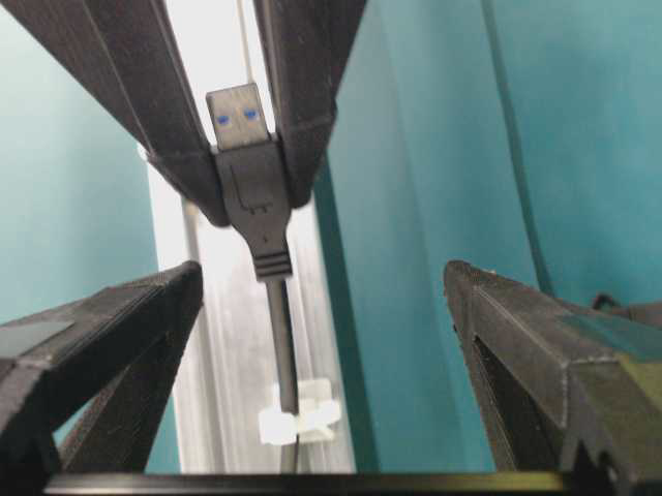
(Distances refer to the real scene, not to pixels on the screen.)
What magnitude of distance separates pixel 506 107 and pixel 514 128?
0.01 metres

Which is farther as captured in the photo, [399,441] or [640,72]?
[640,72]

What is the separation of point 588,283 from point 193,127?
0.664 ft

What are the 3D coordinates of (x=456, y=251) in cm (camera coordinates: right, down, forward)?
(5.4, -0.3, 28.0)

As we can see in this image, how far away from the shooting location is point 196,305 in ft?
0.50

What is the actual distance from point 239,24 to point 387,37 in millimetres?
66

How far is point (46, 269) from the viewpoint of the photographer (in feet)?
0.90

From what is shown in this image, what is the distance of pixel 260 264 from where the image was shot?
0.533 feet

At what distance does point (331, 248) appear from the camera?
27.9 cm

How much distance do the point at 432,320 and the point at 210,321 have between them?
9.0 cm

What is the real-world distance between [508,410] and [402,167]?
178 millimetres

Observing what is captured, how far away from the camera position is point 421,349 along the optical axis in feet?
0.89

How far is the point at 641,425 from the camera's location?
73 millimetres

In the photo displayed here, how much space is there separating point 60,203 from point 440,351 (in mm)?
168

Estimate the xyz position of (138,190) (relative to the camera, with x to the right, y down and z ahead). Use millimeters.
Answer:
(-79, -28, 281)

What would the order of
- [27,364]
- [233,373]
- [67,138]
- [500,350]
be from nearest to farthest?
[27,364] → [500,350] → [233,373] → [67,138]

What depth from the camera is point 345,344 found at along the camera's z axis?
0.891 ft

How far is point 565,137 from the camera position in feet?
0.97

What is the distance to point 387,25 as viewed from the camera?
30.2cm

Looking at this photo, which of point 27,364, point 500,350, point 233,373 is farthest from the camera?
point 233,373

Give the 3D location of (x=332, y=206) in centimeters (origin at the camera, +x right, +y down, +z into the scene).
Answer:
(0.2, -2.2, 28.3)

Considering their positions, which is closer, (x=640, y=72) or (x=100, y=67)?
(x=100, y=67)

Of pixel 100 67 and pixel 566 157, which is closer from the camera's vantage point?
pixel 100 67
